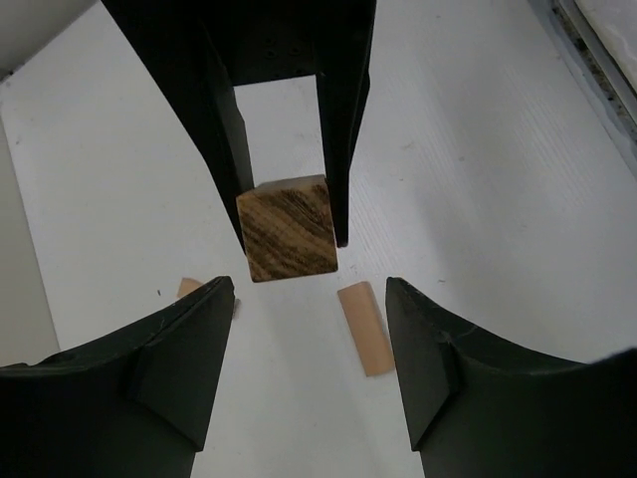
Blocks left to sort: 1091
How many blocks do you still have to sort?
I still have 1091 blocks to sort.
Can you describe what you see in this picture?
Black gripper parts reach into view over a pale surface, with a wooden block between two dark prongs and a couple of other wooden pieces lying below.
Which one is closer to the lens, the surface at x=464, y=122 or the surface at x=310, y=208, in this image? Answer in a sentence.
Pretty sure it's the surface at x=310, y=208.
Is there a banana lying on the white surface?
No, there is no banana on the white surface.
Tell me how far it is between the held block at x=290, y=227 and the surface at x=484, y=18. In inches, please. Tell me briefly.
Just about 14.5 inches.
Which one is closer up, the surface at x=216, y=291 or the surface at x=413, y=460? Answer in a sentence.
The surface at x=216, y=291 is the nearer one.
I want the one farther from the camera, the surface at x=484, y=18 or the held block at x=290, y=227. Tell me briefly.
the surface at x=484, y=18
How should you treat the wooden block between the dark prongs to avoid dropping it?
Keep a steady, firm grip.
